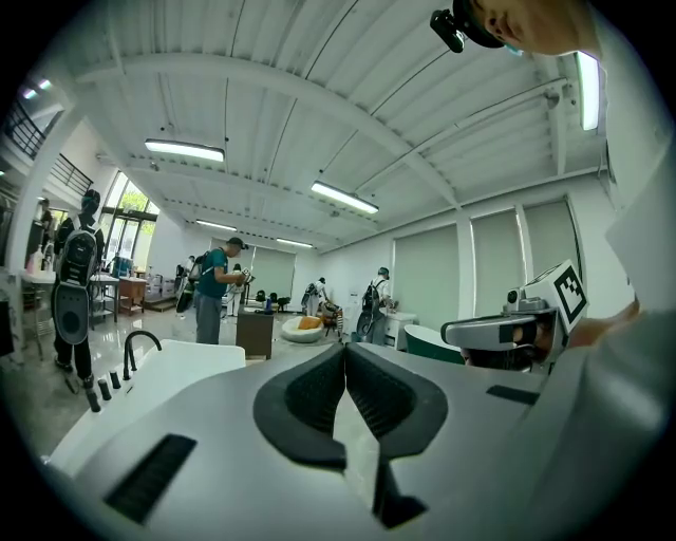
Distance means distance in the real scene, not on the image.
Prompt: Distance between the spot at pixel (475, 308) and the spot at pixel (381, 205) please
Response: 8.2 feet

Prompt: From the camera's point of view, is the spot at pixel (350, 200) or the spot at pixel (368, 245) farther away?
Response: The spot at pixel (368, 245)

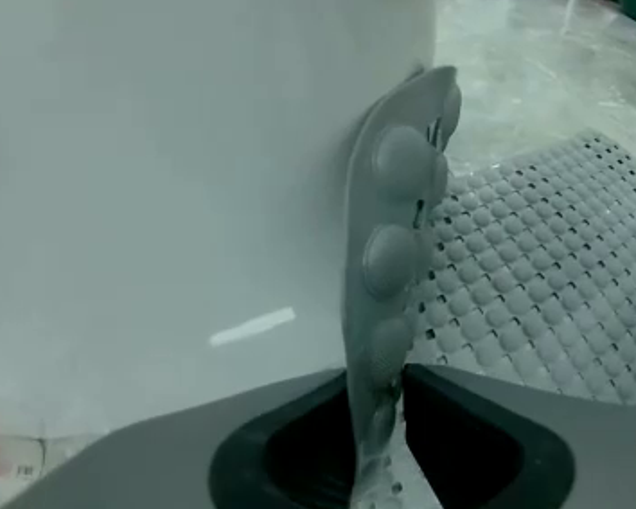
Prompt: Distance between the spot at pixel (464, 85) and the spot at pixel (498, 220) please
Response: 1.1 feet

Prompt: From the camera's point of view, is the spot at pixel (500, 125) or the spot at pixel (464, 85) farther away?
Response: The spot at pixel (464, 85)

